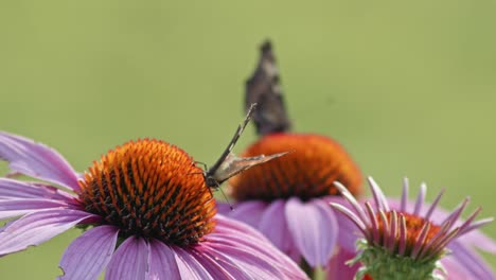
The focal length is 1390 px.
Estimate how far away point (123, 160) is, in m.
0.33
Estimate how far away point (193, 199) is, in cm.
32.7
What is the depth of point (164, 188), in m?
0.32
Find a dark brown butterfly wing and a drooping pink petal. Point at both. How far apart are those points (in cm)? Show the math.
Dark brown butterfly wing: at (267, 94), depth ≈ 46.4 cm
Drooping pink petal: at (313, 229), depth ≈ 37.6 cm
Difference across the image ≈ 4.1 cm
Depth difference = 46.4 − 37.6 = 8.8 cm
Distance = √(difference across the image² + depth difference²) = √(4.1² + 8.8²) = 9.7 cm
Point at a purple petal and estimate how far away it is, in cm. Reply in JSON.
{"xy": [250, 243], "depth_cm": 33.3}
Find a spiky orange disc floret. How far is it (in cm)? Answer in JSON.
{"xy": [151, 192], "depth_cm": 32.0}
